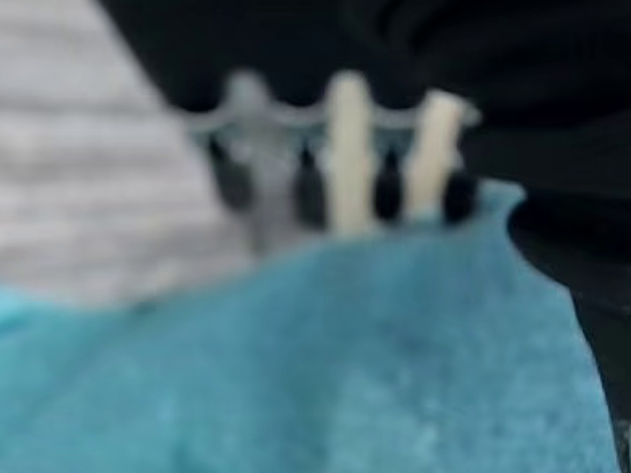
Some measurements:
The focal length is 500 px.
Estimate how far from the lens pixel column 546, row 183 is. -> Roughly 2.5 inches.
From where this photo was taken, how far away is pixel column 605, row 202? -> Roughly 2.5 inches.
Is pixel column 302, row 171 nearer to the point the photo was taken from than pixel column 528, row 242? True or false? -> False.
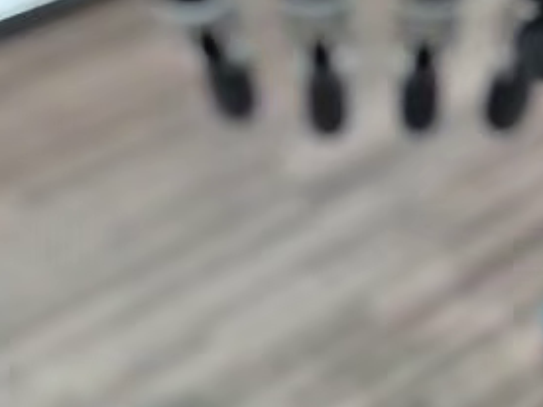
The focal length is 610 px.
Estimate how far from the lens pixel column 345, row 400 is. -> Roughly 23.4 inches.
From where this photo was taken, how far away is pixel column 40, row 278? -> Roughly 27.3 inches.
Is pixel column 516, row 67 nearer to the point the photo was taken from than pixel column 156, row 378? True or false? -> True.
